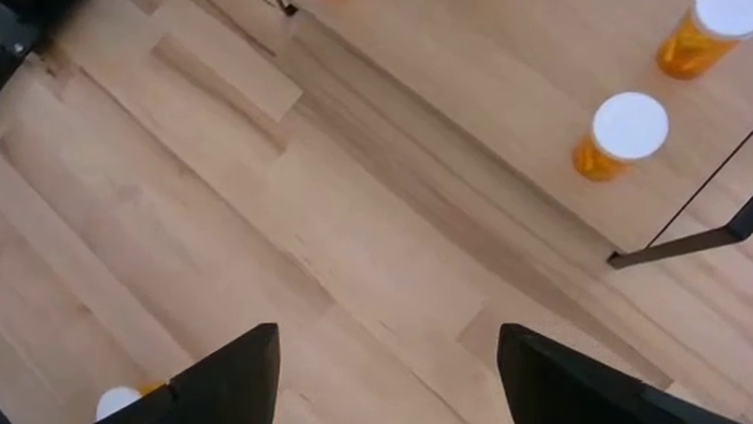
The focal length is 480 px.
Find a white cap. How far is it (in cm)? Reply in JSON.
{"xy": [632, 118], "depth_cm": 30.6}
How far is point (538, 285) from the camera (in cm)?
41.4
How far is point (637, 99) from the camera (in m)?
0.307
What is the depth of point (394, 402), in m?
0.428
